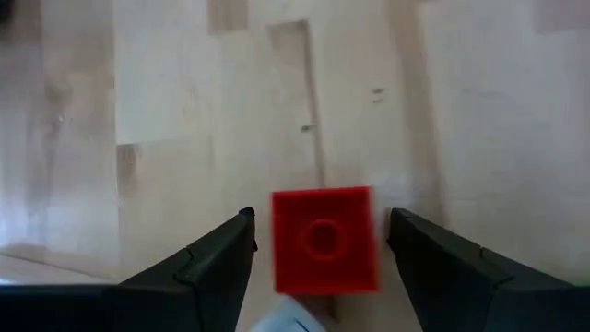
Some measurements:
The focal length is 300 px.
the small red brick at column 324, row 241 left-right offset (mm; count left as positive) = 2
